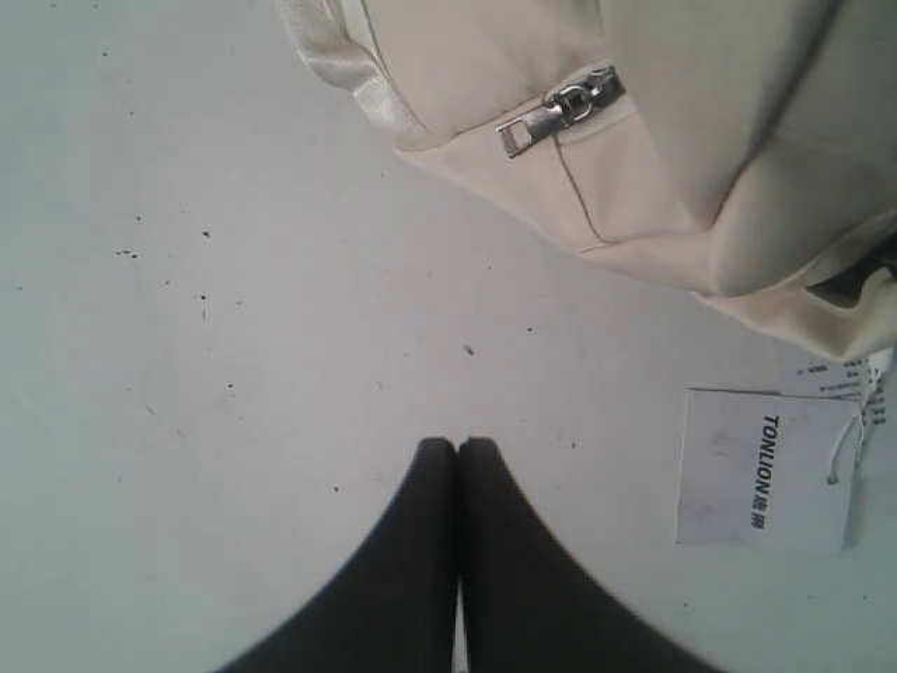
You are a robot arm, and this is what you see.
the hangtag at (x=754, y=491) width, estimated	7 cm
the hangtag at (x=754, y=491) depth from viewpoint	29 cm
